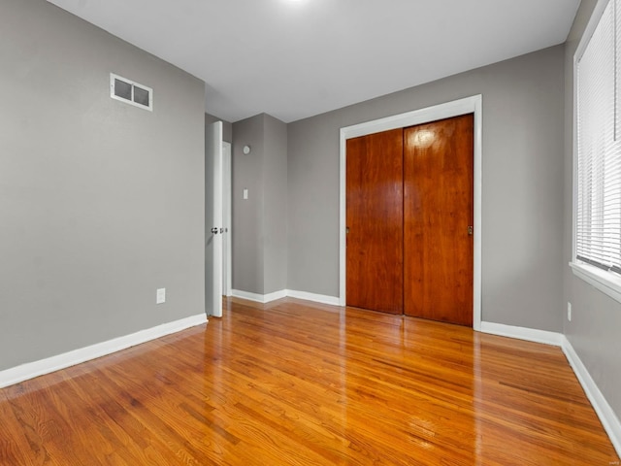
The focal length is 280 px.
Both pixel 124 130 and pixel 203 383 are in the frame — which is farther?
pixel 124 130

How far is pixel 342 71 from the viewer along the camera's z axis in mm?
2770

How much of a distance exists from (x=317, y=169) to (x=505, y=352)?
280cm

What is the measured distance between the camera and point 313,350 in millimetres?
2289

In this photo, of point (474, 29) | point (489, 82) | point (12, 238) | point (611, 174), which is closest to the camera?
point (611, 174)

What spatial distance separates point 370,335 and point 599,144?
209 centimetres

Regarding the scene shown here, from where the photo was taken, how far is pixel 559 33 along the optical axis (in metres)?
2.21

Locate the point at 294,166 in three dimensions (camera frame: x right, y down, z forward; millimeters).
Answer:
(-228, -947, 4062)

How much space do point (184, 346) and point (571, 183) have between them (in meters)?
3.27

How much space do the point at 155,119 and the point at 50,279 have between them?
150 centimetres

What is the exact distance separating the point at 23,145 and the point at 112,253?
2.89ft

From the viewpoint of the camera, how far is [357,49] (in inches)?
95.3

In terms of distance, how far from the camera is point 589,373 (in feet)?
5.54

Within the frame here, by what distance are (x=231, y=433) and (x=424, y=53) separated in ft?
10.1

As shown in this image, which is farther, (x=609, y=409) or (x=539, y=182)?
(x=539, y=182)

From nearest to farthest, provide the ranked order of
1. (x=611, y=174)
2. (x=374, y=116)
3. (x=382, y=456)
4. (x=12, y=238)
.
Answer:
(x=382, y=456) < (x=611, y=174) < (x=12, y=238) < (x=374, y=116)

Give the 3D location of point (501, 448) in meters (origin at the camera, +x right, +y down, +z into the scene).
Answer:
(0.84, 0.95, 1.26)

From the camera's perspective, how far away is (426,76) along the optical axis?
284 cm

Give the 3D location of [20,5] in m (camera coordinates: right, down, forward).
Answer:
(-1.84, -1.45, 1.81)

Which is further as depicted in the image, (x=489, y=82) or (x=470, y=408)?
(x=489, y=82)

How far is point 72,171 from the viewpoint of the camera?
204cm

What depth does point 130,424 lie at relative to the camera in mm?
1417

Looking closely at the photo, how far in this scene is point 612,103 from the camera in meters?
1.46
